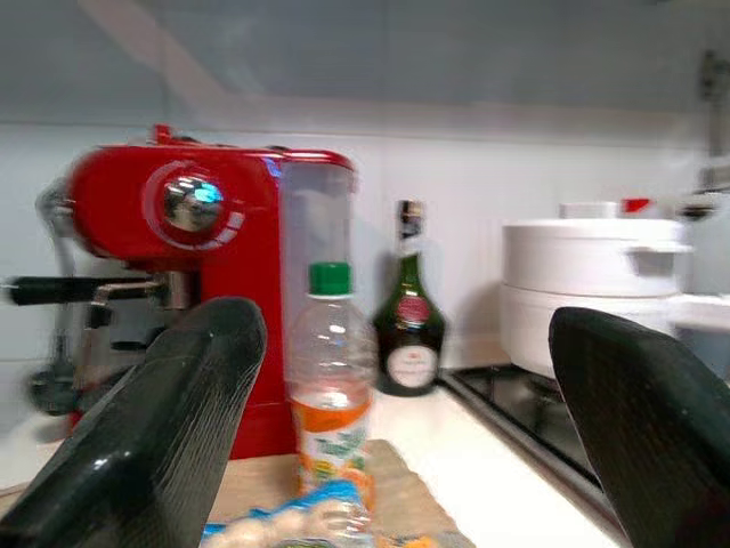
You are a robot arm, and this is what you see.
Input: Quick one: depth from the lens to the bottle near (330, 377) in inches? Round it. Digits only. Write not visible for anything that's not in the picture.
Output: 11
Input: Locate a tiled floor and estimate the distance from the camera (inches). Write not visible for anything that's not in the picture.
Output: not visible
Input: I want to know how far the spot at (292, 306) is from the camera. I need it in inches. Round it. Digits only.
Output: 16
